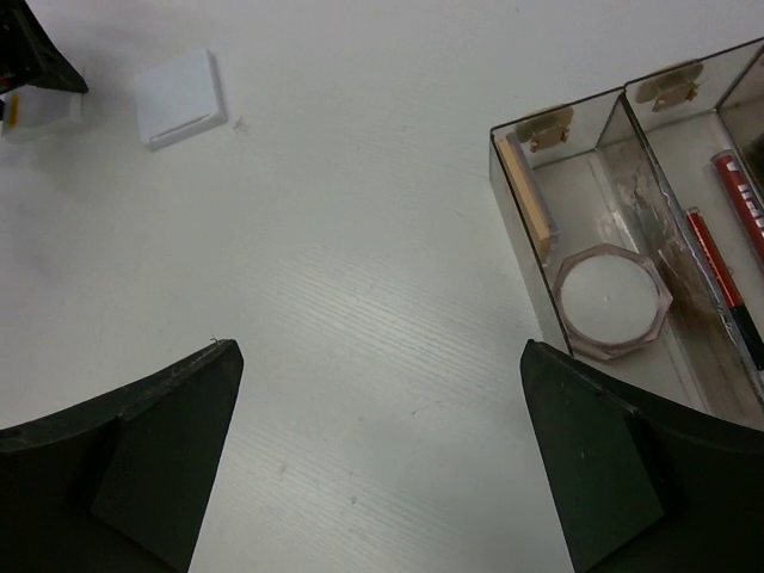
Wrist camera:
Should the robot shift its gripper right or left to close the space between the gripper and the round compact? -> Right
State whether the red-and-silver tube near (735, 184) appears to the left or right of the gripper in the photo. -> Right
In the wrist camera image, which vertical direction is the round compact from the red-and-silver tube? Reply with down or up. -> Down
